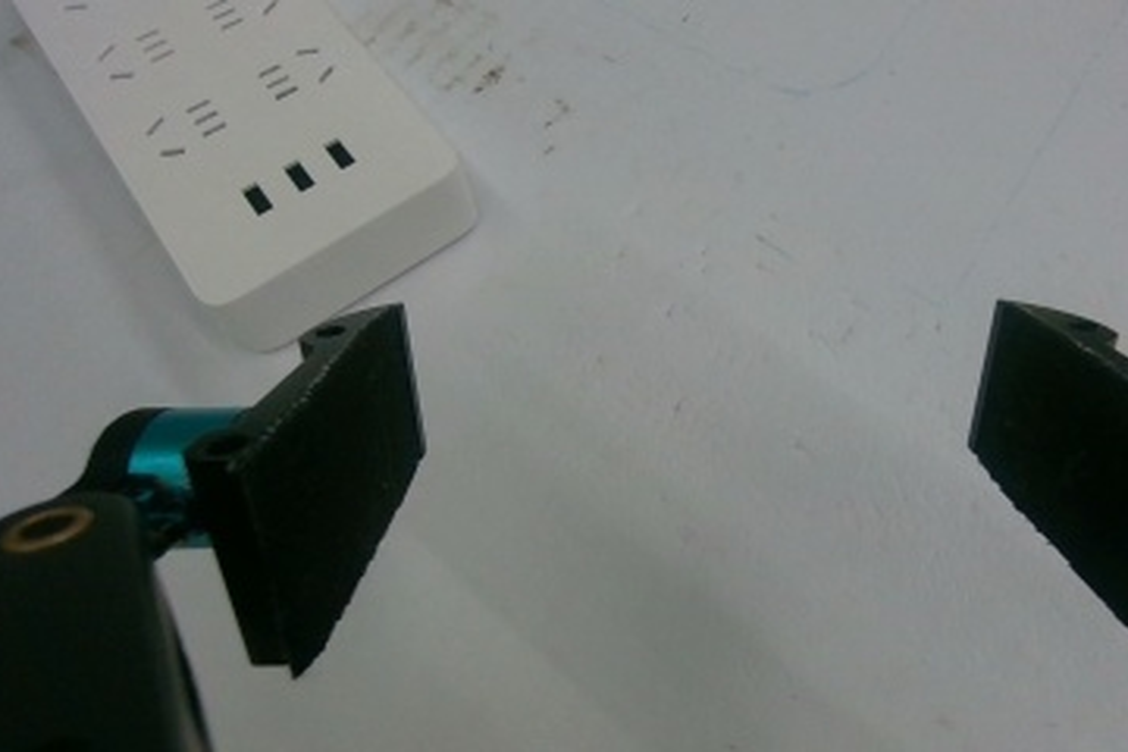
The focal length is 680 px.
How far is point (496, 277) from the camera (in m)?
0.227
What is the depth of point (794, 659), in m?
0.179
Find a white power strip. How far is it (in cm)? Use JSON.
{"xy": [289, 167], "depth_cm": 20.9}
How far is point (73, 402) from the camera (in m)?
0.208
